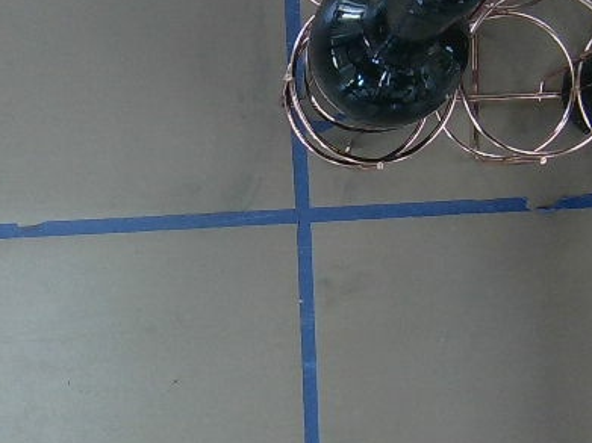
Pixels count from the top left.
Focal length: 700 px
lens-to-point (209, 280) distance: 47.4 cm
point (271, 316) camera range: 47.7 cm
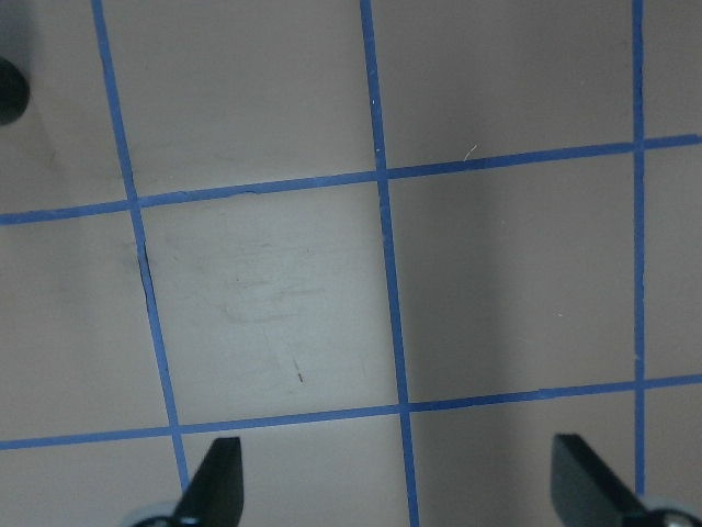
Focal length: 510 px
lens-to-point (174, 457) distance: 53.8 cm
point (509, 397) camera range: 52.1 cm
